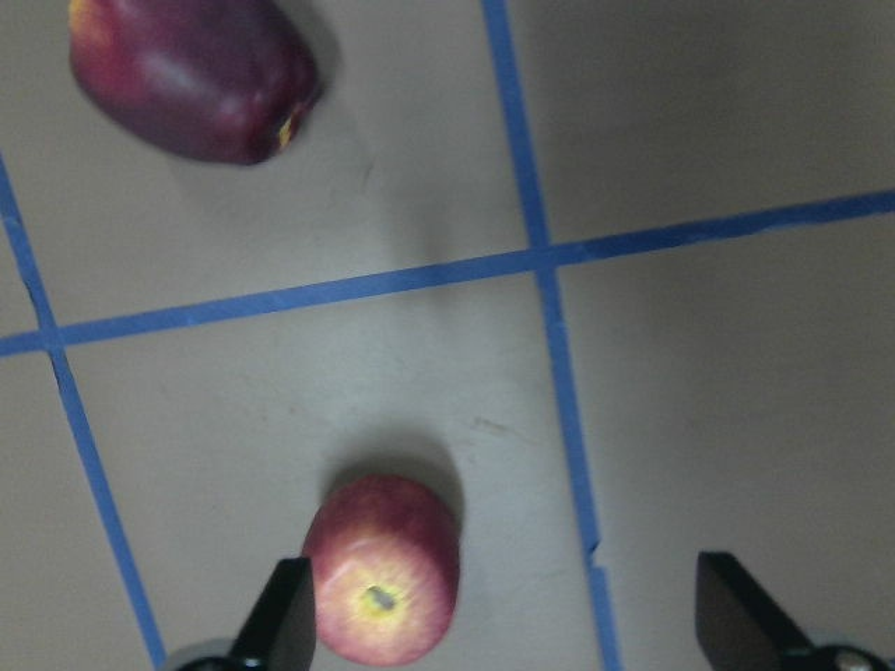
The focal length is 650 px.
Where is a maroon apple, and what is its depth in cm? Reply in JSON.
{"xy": [196, 78], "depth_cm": 22.7}
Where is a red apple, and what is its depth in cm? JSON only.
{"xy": [382, 586], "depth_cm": 26.8}
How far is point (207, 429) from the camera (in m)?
0.315
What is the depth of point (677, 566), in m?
0.322
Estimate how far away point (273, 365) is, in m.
0.306
